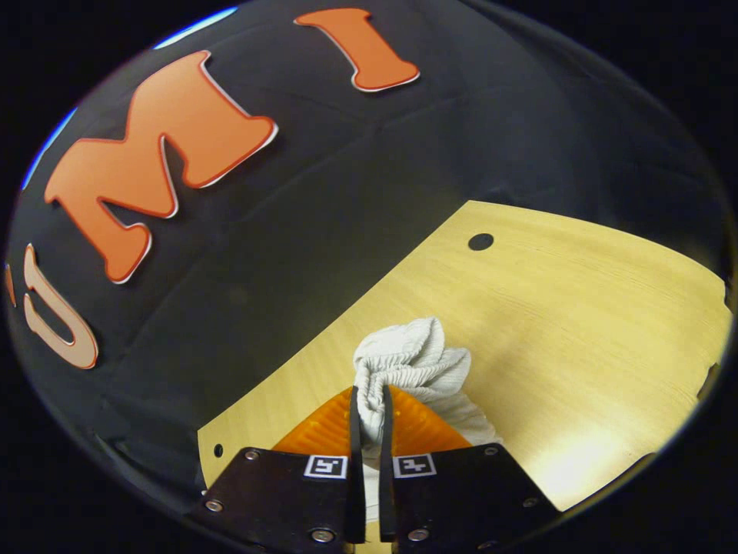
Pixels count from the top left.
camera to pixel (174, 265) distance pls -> 35.2 cm.
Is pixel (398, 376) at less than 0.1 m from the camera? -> No.
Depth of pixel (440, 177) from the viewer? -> 52.4 cm.
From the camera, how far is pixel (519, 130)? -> 49.5 cm.
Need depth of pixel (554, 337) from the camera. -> 25.1 cm.
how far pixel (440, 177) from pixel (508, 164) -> 25.9 cm.
